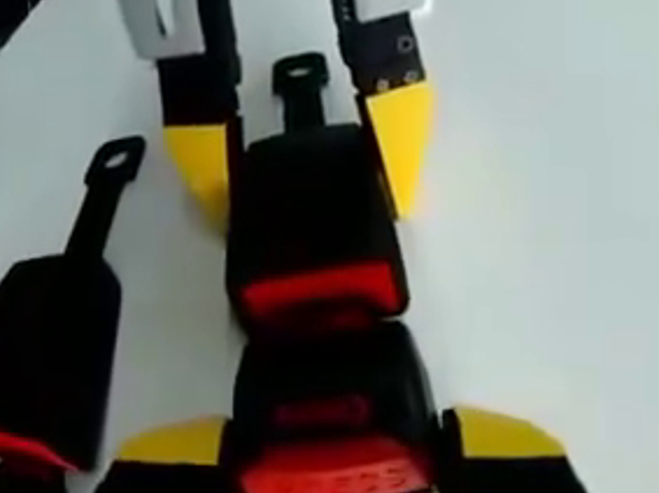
- What depth would a depth sensor at the camera report for the point at x=438, y=426? Report lengths in cm.
= 11.3
- What distance is the point at x=66, y=10 from the camera at? Report lengths in cm.
= 38.1
- what depth is the point at x=464, y=438 at
Report lengths in cm.
= 9.4
- whats closer to the camera the point at x=250, y=289 or the point at x=110, y=249
= point at x=250, y=289
- which is nearer, the point at x=45, y=187 or the point at x=194, y=138
= point at x=194, y=138
- What is the true 3D distance from the point at x=66, y=10 to the point at x=438, y=426? Report lengths in cm.
= 46.9
